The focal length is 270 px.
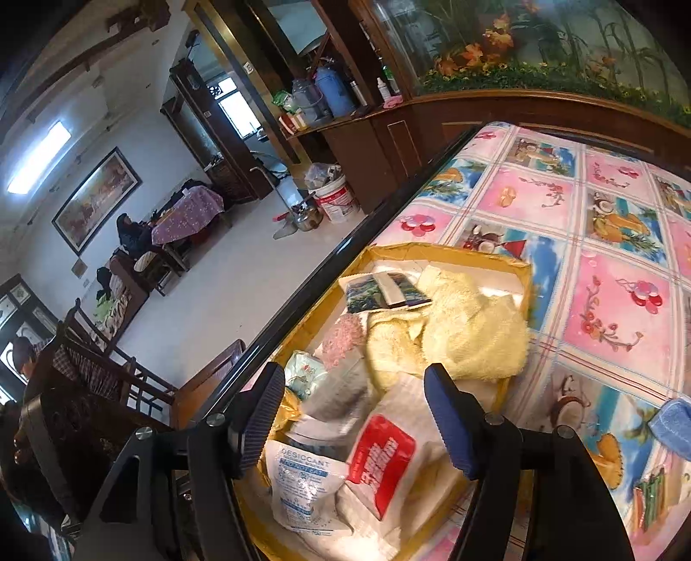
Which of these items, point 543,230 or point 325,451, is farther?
point 543,230

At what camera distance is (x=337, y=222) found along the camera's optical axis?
2.019 m

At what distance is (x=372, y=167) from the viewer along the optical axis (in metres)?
1.489

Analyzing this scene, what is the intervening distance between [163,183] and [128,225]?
161.9 cm

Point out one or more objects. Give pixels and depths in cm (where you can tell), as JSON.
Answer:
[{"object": "nubbly pale-yellow towel", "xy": [470, 332], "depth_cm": 13.9}, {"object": "person", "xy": [22, 358]}, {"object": "slick patterned tablecloth", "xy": [604, 258]}]

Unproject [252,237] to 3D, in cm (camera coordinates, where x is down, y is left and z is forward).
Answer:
(-62.8, 105.9, 264.3)

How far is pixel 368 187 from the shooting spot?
5.483 ft

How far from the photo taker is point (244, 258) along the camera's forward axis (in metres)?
2.419

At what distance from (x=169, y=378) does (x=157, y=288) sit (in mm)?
1928

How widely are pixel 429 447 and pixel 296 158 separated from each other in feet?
7.653

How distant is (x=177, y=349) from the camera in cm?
200.3

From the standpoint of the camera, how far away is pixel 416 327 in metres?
0.198

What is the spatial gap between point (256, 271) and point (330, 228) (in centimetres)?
71.6

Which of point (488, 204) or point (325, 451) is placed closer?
point (325, 451)

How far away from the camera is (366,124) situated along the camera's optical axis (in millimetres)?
1224

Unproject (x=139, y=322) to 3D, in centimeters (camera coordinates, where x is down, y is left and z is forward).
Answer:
(37.4, 311.6, 296.4)

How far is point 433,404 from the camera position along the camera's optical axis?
0.098 metres

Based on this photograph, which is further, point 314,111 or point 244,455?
point 314,111
